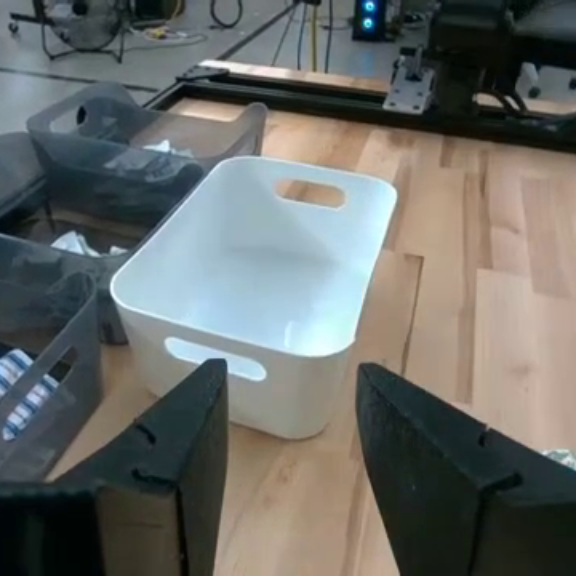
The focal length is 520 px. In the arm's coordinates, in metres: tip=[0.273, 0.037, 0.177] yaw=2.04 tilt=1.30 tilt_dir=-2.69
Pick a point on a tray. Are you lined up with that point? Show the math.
Tray: pixel (263, 288)
Where the gripper would land if lowered straight down: below the picture
Gap right in the picture: about 0.006 m
Gap up in the picture: about 0.258 m
Picture right, in the arm's axes = (cos(yaw), sin(yaw)) = (cos(2.04), sin(2.04)) = (-0.452, 0.892)
Picture up, in the arm's axes = (-sin(yaw), cos(yaw)) = (-0.892, -0.452)
Move = gap right * picture right + gap up * picture up = 0.006 * (-0.452, 0.892) + 0.258 * (-0.892, -0.452) = (-0.233, -0.111) m
Goal = tip + move = (0.273, 0.037) + (-0.233, -0.111) = (0.040, -0.074) m
Distance to move = sqrt((-0.233)^2 + (-0.111)^2) = 0.258 m
Lined up (within 0.02 m)? 0.258 >= 0.02, so no
